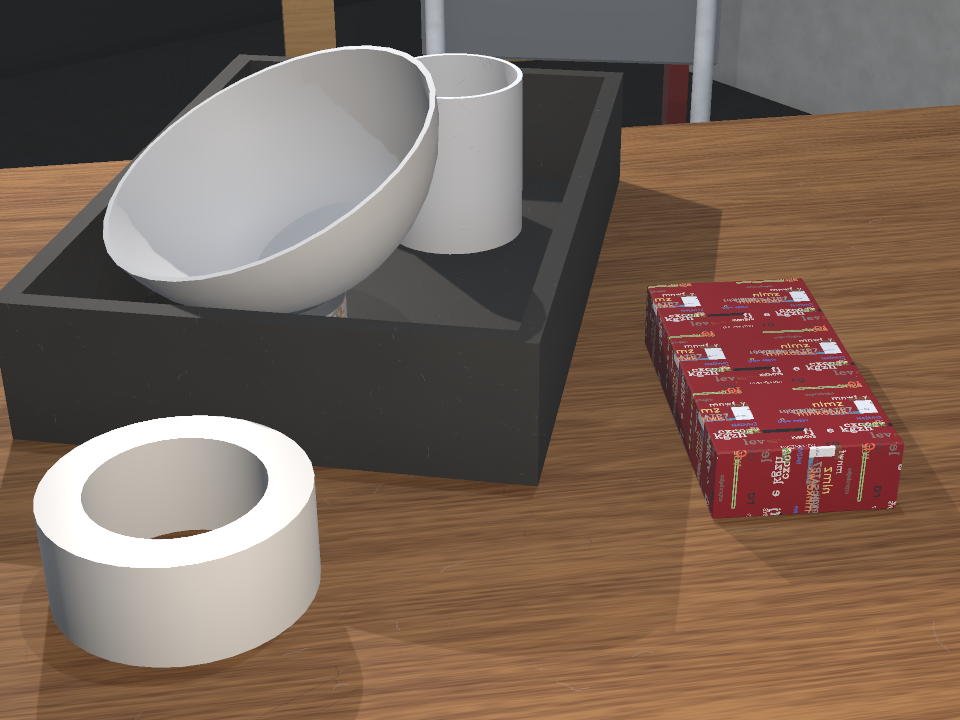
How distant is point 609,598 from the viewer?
0.656 meters

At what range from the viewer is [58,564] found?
0.616 meters

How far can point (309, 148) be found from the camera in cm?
86.6

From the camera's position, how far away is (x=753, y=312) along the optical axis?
808 millimetres

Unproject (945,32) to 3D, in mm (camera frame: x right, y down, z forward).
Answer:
(985, -693, 3335)

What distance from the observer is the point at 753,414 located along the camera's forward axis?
71.8 centimetres

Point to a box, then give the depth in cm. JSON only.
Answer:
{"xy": [769, 400], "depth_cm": 72.9}

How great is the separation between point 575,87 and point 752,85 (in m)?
2.911

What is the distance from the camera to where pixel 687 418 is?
0.750 meters

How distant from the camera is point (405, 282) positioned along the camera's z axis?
0.917 metres

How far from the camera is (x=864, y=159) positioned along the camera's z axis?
108.9cm

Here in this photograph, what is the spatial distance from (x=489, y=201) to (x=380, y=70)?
0.137 meters

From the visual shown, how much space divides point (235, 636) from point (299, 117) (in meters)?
0.343

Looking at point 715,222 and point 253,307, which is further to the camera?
point 715,222

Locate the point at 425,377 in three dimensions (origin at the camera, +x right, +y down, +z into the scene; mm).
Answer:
(-25, 8, 714)

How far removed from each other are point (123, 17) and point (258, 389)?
3611mm

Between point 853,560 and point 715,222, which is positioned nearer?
point 853,560
